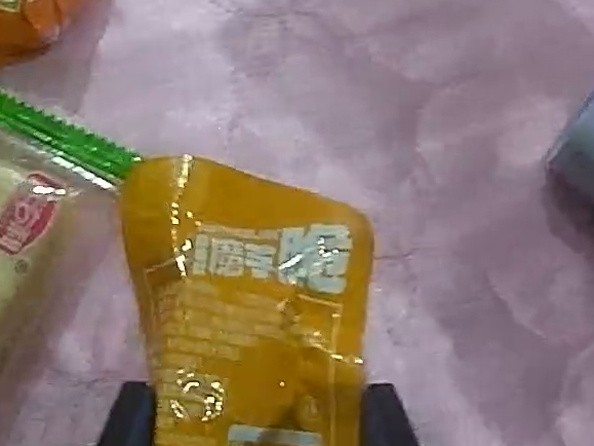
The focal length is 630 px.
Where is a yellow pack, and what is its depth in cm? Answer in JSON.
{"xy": [252, 274], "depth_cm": 12.0}
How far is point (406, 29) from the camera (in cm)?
15.4
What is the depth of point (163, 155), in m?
0.138
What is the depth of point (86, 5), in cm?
15.8
